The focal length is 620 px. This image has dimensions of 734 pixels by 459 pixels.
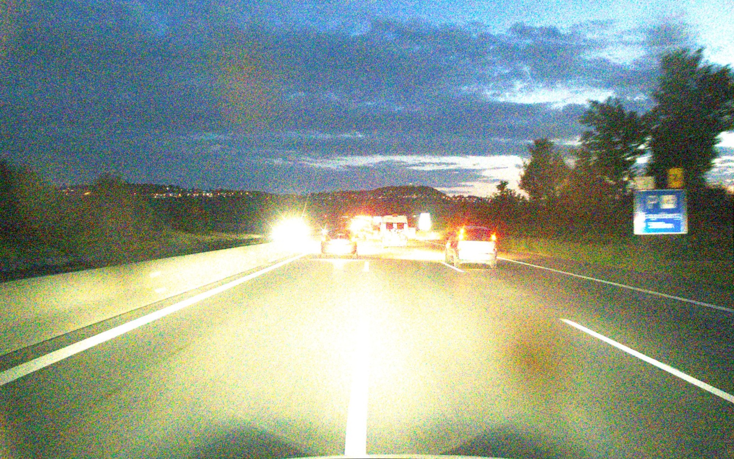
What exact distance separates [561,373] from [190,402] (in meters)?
3.81

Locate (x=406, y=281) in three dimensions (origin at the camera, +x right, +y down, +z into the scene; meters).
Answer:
(0.96, 1.53, 17.64)

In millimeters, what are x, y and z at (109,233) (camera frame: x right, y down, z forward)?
(-28669, 807, 67016)

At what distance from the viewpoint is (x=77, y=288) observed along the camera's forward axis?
9276mm

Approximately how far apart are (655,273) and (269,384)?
2017 cm

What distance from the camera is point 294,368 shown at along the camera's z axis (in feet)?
22.1

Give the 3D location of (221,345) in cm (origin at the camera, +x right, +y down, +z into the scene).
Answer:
(-193, 145, 789)

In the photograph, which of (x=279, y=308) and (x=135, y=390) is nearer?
(x=135, y=390)

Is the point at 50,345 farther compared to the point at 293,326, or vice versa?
the point at 293,326

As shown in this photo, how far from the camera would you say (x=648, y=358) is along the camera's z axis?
7.45 meters

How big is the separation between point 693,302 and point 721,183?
20.3 metres

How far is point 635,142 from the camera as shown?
42.8m

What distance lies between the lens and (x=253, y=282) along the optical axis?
655 inches

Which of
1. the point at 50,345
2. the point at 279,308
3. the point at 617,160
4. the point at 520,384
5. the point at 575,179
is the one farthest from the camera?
the point at 575,179

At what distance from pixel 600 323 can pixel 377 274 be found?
10396 millimetres

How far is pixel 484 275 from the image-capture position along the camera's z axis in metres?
20.1

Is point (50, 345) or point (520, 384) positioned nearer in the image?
point (520, 384)

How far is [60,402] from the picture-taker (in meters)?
5.30

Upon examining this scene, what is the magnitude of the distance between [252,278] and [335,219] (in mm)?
10675

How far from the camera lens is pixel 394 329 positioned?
9.40 meters

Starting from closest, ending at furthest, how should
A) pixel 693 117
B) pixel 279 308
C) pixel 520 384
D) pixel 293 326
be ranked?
pixel 520 384 → pixel 293 326 → pixel 279 308 → pixel 693 117

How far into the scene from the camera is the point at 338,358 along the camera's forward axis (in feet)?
23.9

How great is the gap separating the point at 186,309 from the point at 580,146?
3970cm
